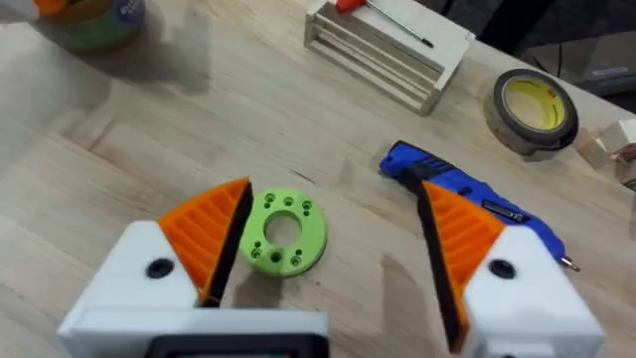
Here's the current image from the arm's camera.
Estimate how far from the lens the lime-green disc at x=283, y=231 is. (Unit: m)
0.371 m
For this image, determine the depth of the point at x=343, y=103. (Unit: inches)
17.6 in
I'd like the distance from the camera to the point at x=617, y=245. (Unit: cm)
41.2 cm
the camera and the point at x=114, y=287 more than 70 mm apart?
yes
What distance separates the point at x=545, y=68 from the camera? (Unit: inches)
63.0 in
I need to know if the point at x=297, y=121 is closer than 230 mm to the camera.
no
